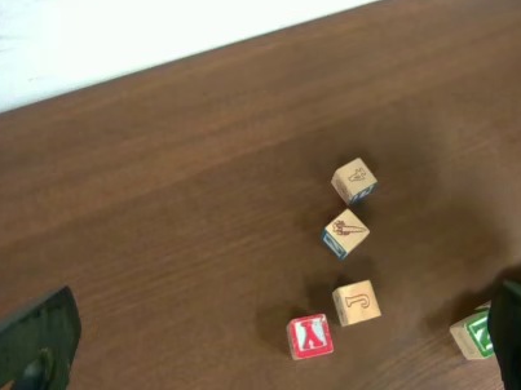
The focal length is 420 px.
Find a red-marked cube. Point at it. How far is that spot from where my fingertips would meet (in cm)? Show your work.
Where the fingertips would meet: at (282, 306), depth ≈ 9.5 cm
Red-marked cube: at (309, 337), depth ≈ 33.9 cm
Forward = object depth − fingertip depth = 33.9 − 9.5 = 24.4 cm
Right of the fingertips ≈ 1.9 cm
Down from the fingertips ≈ 11.1 cm
Total distance = √(forward² + right² + down²) = √(24.4² + 1.9² + 11.1²) = 26.9 cm
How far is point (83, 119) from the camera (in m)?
0.451
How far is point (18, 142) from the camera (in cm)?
43.3
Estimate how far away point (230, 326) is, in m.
0.366
